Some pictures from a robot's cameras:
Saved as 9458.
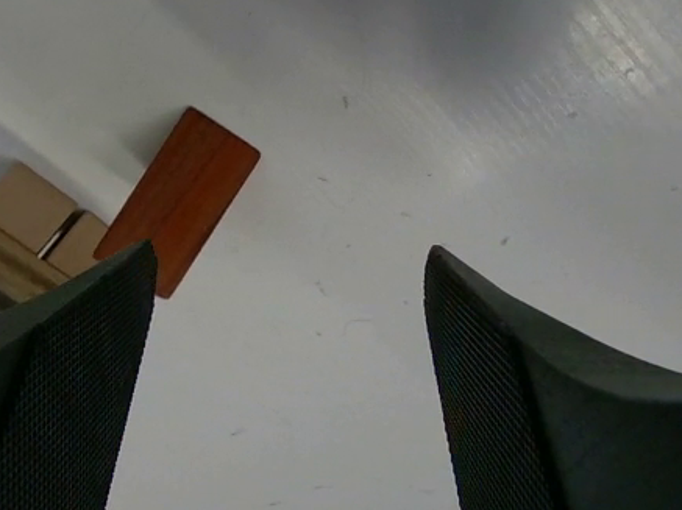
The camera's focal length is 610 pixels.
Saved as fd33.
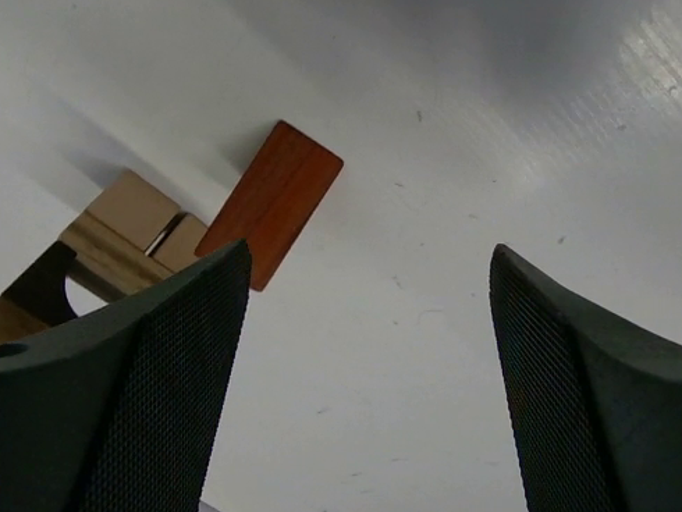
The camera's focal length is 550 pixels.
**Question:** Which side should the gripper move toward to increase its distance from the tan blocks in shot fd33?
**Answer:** right

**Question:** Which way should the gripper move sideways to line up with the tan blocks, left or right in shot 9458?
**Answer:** left

